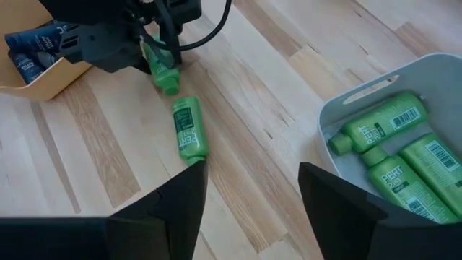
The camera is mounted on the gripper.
> the spot where the small green bottle seen at x=193, y=146 is: what camera-relative move (left/right, up/down, forward/back) gets the green cap seen at x=341, y=143 there? In centimetres, please.
17.0 to the left, 0.6 down, 3.0 forward
> Is the green cap seen at x=341, y=143 more than 6 centimetres in width? True or false?
false
